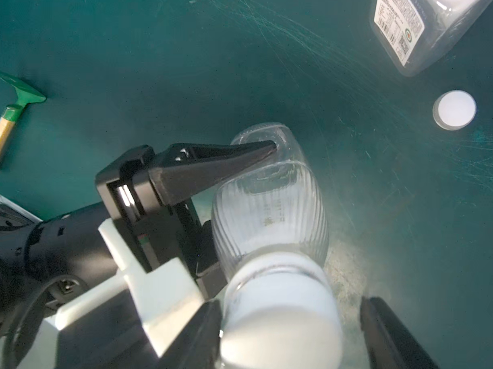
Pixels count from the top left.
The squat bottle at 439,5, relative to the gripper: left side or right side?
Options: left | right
right

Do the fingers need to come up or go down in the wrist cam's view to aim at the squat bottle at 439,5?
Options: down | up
up

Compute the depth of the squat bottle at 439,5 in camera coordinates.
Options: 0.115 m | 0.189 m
0.189 m

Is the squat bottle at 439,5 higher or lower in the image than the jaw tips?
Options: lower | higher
higher

